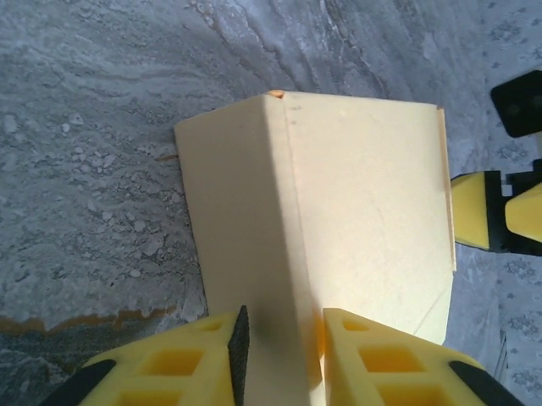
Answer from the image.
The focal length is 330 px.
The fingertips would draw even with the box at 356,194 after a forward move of 4 centimetres.
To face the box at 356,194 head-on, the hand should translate 3 centimetres right and 2 centimetres up.
